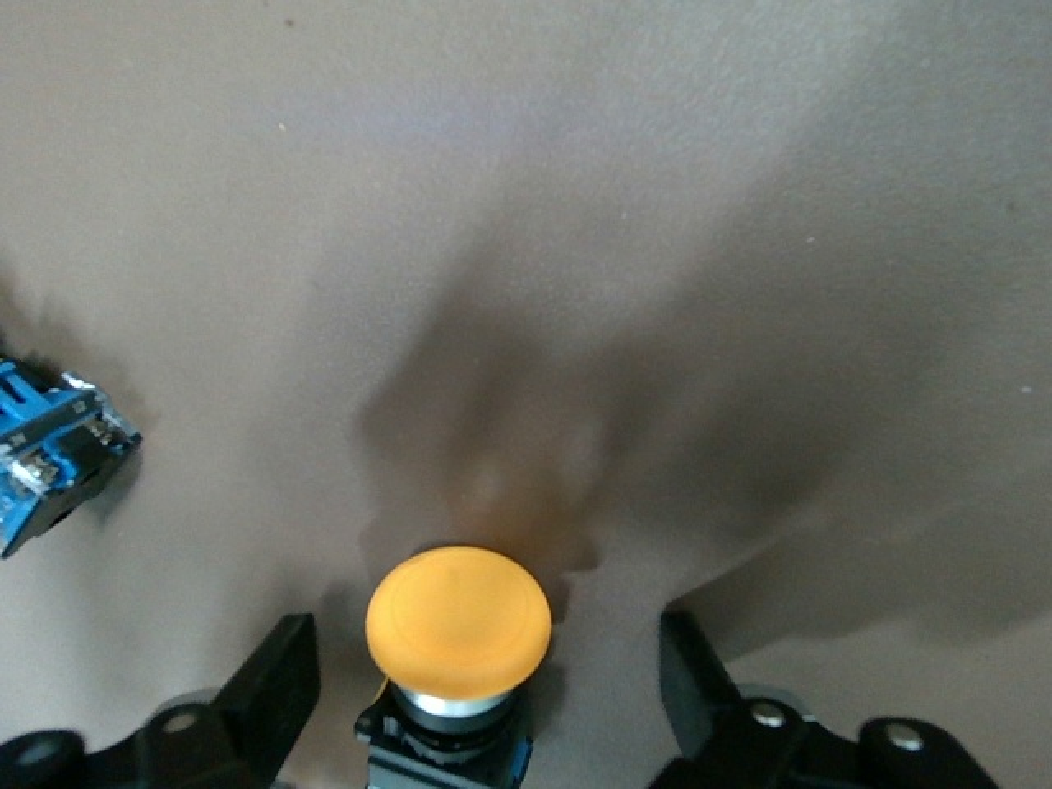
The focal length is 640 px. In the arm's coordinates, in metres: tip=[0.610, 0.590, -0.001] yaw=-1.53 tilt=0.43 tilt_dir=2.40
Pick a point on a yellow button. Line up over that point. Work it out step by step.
Yellow button: pixel (457, 620)
Where the gripper would land: (488, 628)
Error right in the picture: about 0.003 m
Error up in the picture: about 0.027 m
Picture right, in the arm's axes = (cos(yaw), sin(yaw)) = (cos(-1.53), sin(-1.53)) = (0.041, -0.999)
Picture up, in the arm's axes = (-sin(yaw), cos(yaw)) = (0.999, 0.041)
Move = error right * picture right + error up * picture up = 0.003 * (0.041, -0.999) + 0.027 * (0.999, 0.041) = (0.027, -0.002) m
Target = tip + move = (0.610, 0.590) + (0.027, -0.002) = (0.637, 0.588) m
Distance to move = sqrt(0.027^2 + (-0.002)^2) = 0.027 m
Lined up to begin with (within 0.02 m)? 0.027 >= 0.02, so no
